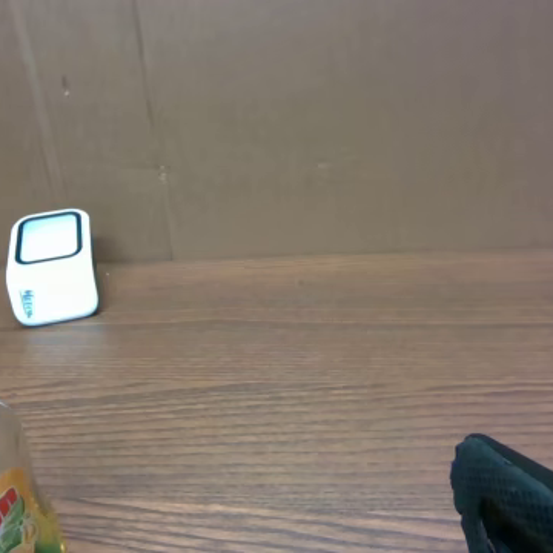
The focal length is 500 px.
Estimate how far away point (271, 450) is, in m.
0.34
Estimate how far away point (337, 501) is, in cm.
29.8
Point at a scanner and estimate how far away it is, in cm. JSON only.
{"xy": [52, 268], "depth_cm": 51.9}
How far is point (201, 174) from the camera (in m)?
0.60
